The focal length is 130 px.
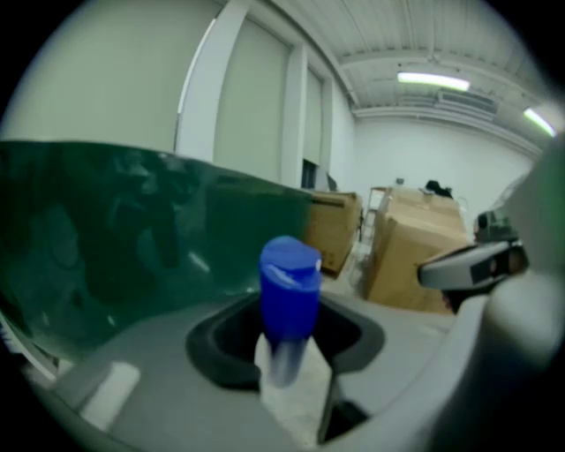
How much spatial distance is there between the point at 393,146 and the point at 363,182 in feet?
3.425

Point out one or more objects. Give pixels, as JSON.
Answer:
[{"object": "blue cap", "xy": [290, 287]}]

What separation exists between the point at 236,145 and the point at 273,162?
15.93 inches

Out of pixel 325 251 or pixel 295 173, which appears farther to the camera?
pixel 295 173

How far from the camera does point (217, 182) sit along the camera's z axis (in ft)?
0.544

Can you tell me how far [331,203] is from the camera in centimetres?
67.2

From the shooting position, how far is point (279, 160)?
1.242 metres

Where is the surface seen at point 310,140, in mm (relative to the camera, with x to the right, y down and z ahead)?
(350, -1119, 1555)

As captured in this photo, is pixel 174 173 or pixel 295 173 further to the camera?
pixel 295 173

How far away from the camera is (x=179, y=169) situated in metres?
0.117

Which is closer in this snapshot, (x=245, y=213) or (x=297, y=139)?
(x=245, y=213)

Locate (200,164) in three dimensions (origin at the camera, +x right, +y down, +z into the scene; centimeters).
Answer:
(-10.0, -7.4, 13.8)

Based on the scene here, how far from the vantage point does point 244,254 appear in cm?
26.0

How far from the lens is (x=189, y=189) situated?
0.140 metres

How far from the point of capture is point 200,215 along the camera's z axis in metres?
0.151

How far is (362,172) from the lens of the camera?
2576 mm

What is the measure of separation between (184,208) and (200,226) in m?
0.030

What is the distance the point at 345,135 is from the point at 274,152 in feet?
5.947
